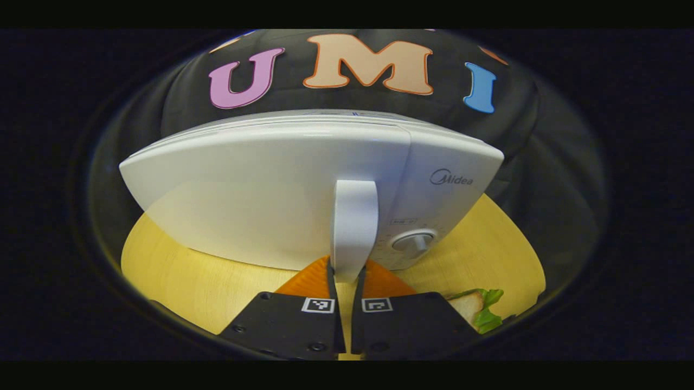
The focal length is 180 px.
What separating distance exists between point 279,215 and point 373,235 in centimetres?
7.7

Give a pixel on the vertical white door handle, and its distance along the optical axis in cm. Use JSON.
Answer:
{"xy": [355, 216], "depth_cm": 9.5}

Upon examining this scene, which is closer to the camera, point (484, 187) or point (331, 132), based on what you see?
point (331, 132)

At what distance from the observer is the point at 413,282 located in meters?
0.224

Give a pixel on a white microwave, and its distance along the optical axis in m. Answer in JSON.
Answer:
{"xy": [260, 201], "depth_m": 0.119}

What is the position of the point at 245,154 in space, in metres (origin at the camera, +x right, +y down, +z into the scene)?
(-0.064, -0.030, 0.092)

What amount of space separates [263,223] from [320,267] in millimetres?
66

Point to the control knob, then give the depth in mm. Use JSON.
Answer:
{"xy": [415, 241], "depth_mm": 146}

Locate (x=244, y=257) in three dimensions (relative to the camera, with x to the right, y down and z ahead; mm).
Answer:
(-141, 94, 195)

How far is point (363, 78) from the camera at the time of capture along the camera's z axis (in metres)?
0.361

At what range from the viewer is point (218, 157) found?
0.303 feet

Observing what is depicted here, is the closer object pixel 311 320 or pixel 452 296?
pixel 311 320

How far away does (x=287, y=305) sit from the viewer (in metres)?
0.073

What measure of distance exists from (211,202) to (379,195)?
0.479 ft

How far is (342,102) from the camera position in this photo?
408 mm

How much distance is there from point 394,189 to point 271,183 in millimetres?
82

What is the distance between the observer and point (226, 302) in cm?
15.7

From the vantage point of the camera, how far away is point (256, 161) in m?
0.096

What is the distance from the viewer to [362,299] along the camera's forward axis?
0.268ft

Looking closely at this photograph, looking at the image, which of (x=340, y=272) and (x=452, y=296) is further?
(x=452, y=296)
